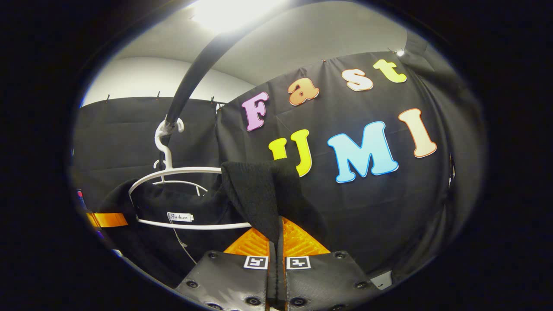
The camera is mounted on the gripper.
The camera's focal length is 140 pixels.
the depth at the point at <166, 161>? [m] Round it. 0.16 metres.
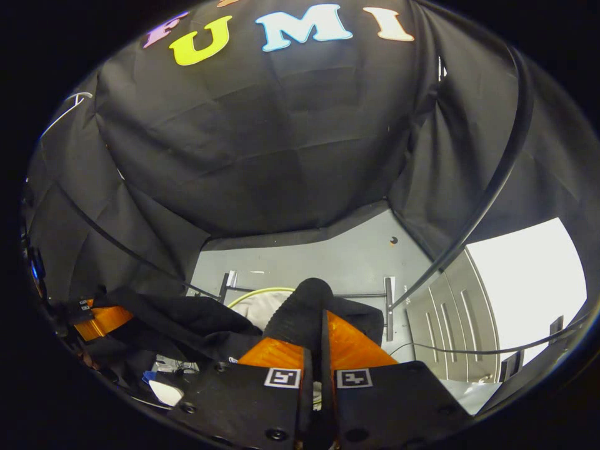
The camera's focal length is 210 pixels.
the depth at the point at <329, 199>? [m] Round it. 0.99 metres.
